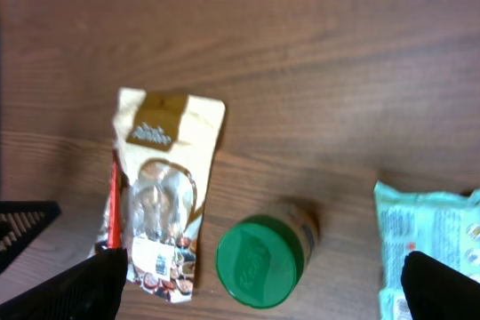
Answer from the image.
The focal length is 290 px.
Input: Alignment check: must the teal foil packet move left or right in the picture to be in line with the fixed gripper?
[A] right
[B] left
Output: [B]
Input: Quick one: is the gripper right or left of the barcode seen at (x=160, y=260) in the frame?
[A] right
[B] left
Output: [A]
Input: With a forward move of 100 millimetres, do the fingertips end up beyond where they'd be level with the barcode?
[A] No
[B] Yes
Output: [A]
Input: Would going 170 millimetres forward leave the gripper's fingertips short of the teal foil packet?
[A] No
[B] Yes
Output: [A]
